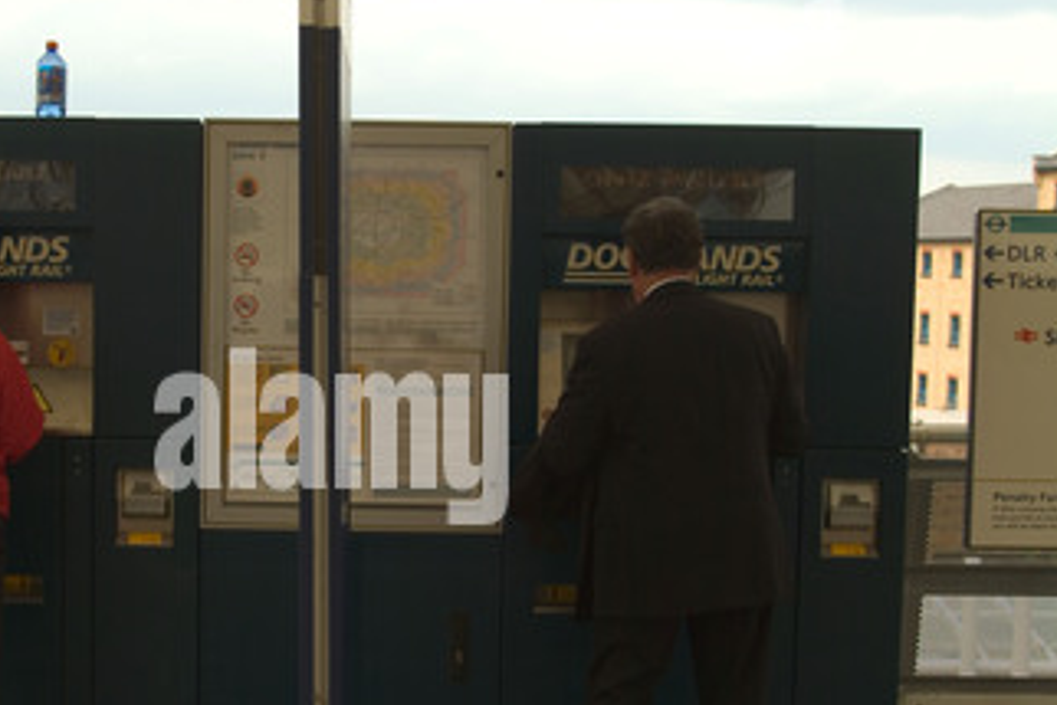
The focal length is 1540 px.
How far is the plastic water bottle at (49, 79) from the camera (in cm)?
514.1
